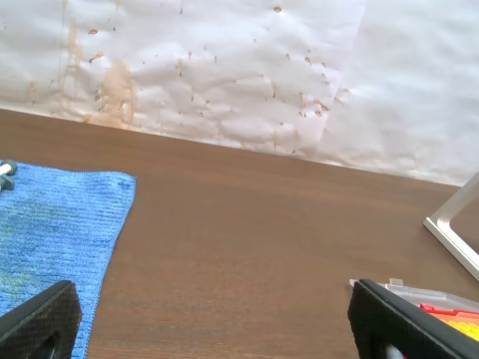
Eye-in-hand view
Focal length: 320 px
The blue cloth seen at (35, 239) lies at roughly 0.326 m from the camera.
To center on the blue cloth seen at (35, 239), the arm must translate left.
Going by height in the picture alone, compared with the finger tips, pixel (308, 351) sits lower.
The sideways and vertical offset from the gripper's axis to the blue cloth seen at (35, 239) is 0.186 m left and 0.125 m down.
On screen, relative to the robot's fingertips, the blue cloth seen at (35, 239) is higher.
